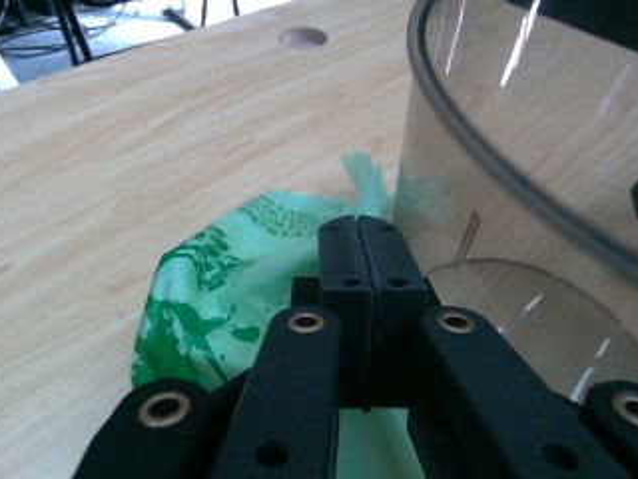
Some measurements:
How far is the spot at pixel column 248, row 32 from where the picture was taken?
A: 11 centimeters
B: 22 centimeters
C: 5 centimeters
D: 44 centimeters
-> D: 44 centimeters
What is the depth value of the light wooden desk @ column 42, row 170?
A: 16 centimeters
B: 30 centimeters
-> B: 30 centimeters
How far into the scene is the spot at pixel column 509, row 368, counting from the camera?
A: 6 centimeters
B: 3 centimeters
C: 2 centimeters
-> A: 6 centimeters
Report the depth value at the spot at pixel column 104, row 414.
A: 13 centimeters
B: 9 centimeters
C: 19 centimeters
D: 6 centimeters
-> C: 19 centimeters
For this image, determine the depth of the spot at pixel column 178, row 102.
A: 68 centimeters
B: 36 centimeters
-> B: 36 centimeters
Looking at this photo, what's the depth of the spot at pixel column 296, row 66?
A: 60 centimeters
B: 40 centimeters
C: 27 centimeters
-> B: 40 centimeters
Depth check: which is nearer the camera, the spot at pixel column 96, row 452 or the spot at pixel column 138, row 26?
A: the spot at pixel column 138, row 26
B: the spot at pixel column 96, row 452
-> B: the spot at pixel column 96, row 452
